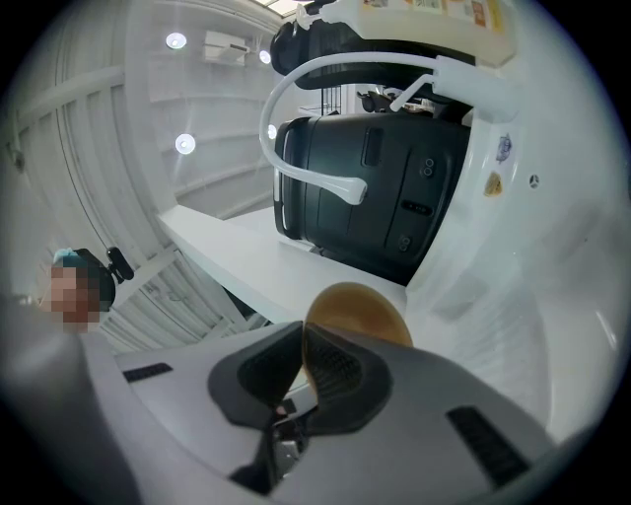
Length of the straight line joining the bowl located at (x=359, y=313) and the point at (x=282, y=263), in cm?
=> 39.5
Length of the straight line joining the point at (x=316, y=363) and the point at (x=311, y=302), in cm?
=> 30.4
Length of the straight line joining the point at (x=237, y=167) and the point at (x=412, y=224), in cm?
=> 534.9
